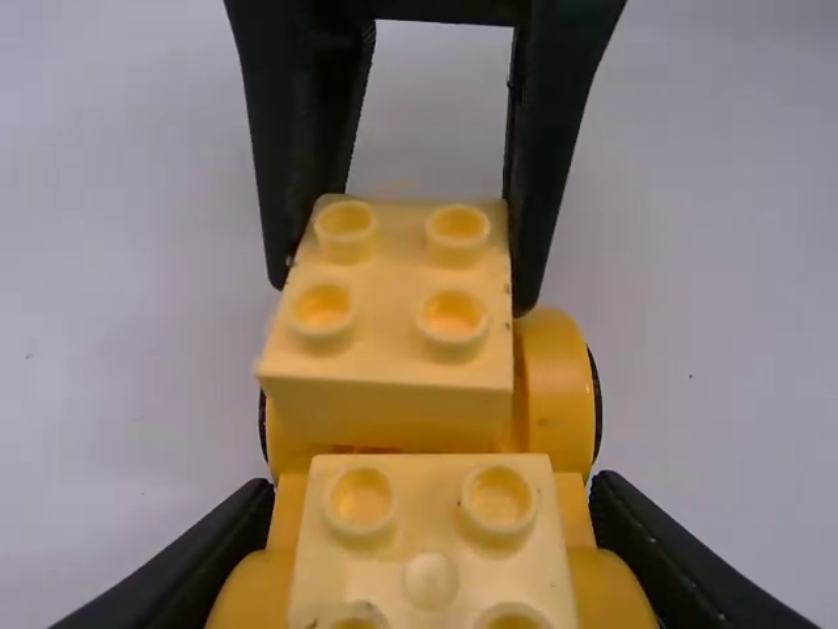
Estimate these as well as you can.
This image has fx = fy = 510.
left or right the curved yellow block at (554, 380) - right
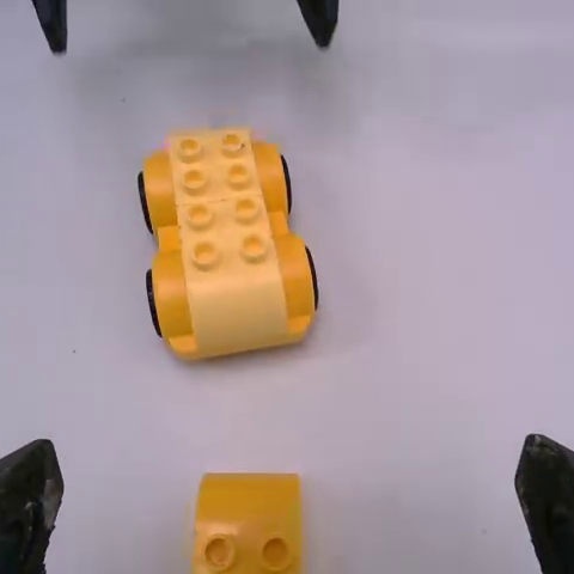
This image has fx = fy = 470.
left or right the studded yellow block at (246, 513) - left
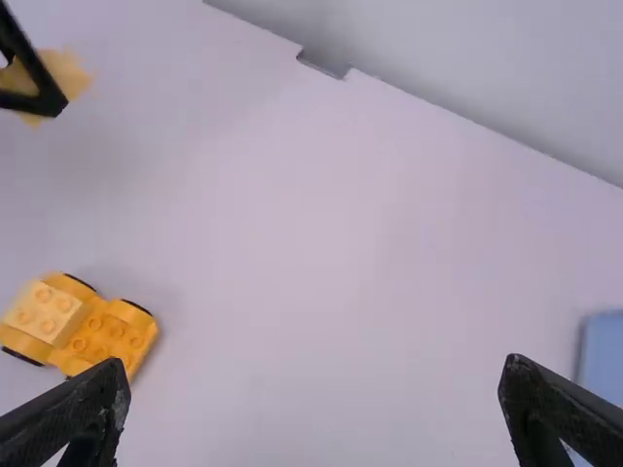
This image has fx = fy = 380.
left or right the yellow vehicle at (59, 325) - left
